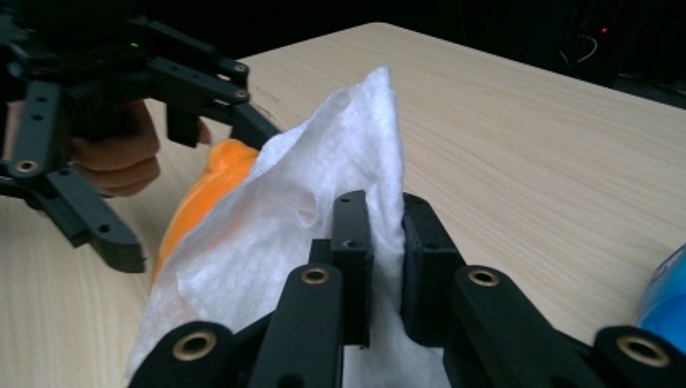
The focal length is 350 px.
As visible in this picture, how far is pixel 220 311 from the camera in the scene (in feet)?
0.321

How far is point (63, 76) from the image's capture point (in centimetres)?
14.8

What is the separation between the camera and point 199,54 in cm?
19.0

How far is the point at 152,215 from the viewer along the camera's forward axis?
0.287 m

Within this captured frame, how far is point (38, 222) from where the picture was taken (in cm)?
28.6

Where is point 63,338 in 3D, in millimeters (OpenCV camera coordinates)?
(-166, 86, 208)

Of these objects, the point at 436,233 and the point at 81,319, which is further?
the point at 81,319

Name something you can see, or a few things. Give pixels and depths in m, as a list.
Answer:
- tissue (308, 194): 0.115 m

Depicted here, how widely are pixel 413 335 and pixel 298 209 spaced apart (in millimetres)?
53

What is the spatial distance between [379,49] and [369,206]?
1.696ft

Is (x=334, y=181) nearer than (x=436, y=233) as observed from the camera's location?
No

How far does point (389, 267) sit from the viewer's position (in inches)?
3.32

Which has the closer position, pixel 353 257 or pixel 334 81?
pixel 353 257

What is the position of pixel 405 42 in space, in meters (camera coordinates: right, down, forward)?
(0.103, -0.248, 0.575)

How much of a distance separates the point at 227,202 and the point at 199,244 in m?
0.015

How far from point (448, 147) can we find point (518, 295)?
0.291 meters

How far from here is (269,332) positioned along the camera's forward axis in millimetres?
54

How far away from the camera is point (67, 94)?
0.148 meters
